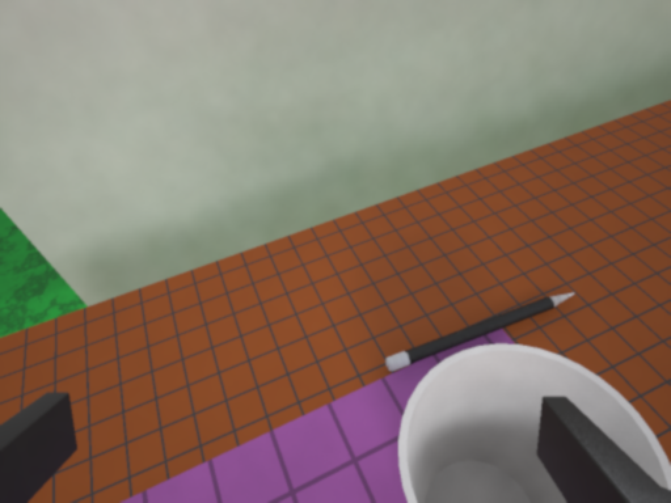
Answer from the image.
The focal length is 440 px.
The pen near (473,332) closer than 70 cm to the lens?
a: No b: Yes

b

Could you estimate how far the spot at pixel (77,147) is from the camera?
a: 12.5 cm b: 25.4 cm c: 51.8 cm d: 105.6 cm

c

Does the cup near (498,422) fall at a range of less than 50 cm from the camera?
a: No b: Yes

b

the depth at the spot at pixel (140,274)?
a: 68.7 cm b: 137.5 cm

a

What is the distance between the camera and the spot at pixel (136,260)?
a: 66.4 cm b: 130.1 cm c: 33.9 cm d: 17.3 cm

a

